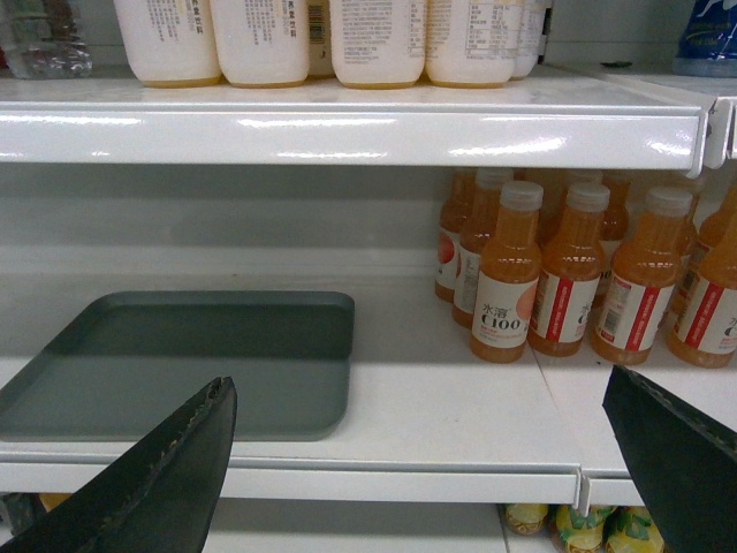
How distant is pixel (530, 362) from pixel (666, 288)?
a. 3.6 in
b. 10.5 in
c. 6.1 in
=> c
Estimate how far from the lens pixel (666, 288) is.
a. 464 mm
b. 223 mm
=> a
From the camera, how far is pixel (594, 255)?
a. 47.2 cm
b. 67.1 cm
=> a
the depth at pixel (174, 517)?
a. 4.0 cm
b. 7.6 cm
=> b
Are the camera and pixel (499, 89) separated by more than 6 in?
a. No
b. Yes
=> b
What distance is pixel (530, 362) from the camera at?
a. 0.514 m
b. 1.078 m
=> a
